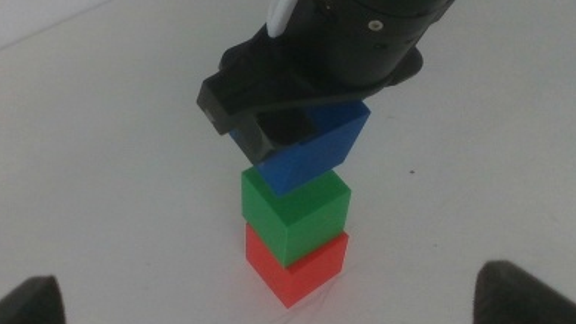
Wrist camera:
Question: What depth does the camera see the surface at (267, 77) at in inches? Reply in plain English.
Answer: The photo places the surface at (267, 77) at a depth of 11.8 inches.

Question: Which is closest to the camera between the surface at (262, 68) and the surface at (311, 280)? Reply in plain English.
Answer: Of the surface at (262, 68) and the surface at (311, 280), nearest the camera position is the surface at (262, 68).

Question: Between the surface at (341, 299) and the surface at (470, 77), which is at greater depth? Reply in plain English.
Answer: Ranking the surface at (341, 299) and the surface at (470, 77) by depth, the farther comes out as the surface at (470, 77).

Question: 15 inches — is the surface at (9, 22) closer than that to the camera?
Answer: no

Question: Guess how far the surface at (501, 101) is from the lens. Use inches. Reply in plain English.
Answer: Relative to the camera, the surface at (501, 101) sits at a depth of 23.8 inches.

